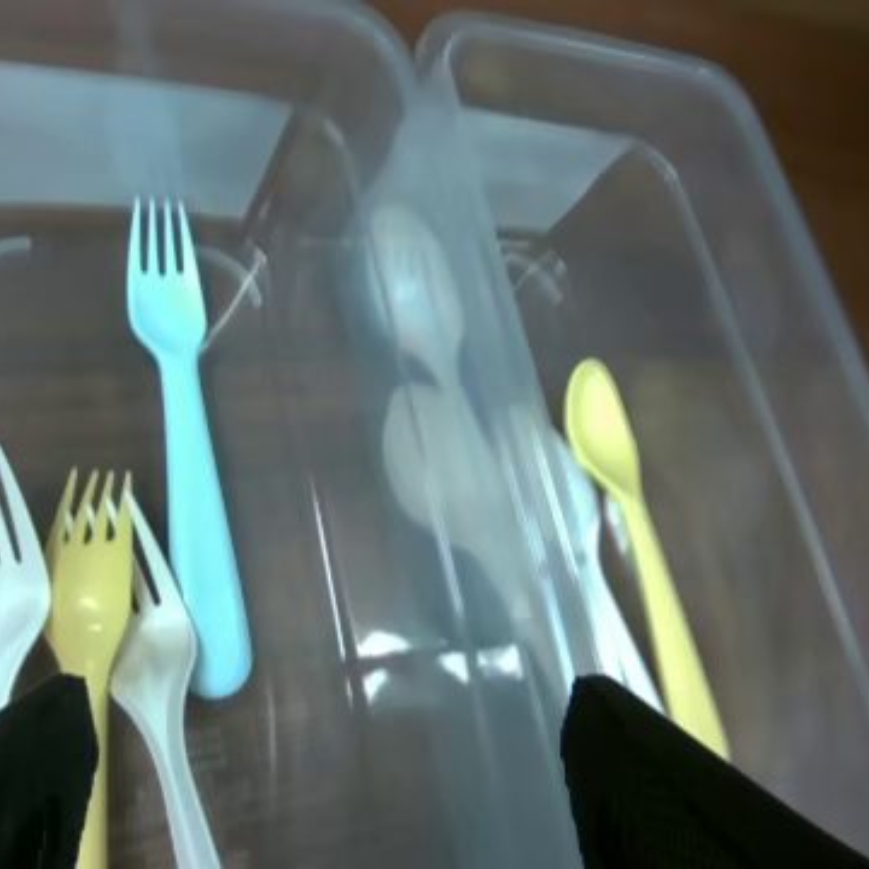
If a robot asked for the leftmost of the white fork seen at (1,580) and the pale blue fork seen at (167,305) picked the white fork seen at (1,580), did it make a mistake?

no

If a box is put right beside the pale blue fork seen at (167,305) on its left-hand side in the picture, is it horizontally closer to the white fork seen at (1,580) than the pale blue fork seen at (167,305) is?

yes

